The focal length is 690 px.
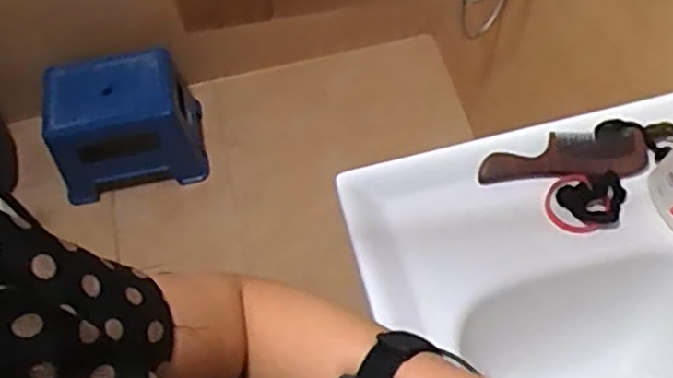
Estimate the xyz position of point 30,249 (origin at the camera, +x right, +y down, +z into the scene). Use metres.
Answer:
(-0.131, 0.026, 0.293)

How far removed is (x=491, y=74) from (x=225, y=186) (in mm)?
712

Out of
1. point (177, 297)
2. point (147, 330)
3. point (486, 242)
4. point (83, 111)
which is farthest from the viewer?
point (83, 111)

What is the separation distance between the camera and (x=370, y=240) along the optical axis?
28.41 inches

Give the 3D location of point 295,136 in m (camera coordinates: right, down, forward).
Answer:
(-0.105, -0.133, 1.751)

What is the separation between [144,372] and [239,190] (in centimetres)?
145.2

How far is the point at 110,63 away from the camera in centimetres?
159.9

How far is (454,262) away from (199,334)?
0.421m

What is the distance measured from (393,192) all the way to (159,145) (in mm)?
975

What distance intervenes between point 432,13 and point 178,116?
754 mm

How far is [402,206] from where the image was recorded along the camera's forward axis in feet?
2.434

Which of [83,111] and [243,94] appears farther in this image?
[243,94]

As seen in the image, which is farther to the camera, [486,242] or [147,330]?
[486,242]

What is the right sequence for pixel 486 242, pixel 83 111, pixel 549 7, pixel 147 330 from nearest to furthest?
pixel 147 330 → pixel 486 242 → pixel 549 7 → pixel 83 111

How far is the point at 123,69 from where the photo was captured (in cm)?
159.6

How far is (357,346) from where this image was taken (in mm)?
375

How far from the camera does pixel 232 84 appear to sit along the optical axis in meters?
1.855

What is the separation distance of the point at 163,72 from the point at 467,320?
1181 mm

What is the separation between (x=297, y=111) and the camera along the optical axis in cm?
179.1

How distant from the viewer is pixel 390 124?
175.8 cm

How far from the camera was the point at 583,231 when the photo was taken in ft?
2.429

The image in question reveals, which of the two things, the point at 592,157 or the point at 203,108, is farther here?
the point at 203,108

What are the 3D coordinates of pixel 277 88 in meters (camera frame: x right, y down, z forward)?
(-0.157, -0.271, 1.841)
